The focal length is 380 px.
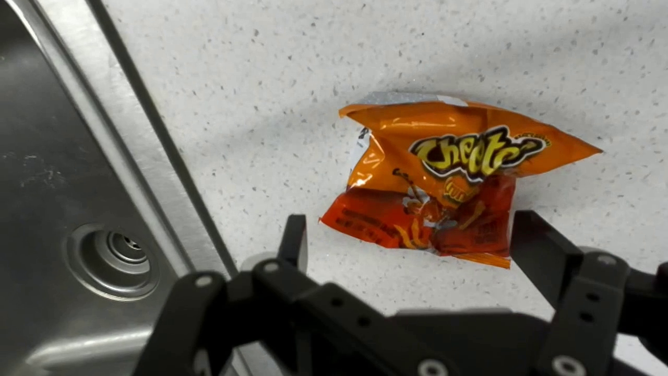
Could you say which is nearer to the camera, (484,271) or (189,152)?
(189,152)

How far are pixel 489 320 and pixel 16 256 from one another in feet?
1.85

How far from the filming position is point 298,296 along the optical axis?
0.314 ft

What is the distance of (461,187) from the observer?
0.18 m

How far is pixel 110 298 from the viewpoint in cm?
48.6

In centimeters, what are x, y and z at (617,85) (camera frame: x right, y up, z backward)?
(15.2, 5.3, -20.6)

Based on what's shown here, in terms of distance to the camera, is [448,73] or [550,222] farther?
[550,222]

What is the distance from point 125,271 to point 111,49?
1.221 ft

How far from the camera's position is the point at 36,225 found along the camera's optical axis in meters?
0.44

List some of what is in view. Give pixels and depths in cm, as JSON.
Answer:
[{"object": "round drain", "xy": [114, 261], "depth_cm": 49.5}, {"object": "pale speckled counter", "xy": [235, 62], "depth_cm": 21.2}, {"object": "steel sink", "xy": [41, 156], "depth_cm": 39.4}, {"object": "yellow packet", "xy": [444, 180], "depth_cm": 19.8}]

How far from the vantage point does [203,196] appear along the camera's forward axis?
25.3 cm

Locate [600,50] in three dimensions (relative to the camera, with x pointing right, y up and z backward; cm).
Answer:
(13.7, 6.9, -19.9)

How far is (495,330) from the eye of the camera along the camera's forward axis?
88 mm

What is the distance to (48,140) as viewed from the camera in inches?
15.12

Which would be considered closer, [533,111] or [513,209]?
[533,111]

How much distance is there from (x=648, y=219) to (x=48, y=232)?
571 mm

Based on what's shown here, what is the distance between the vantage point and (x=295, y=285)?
0.334 ft

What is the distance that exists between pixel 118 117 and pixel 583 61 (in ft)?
0.87
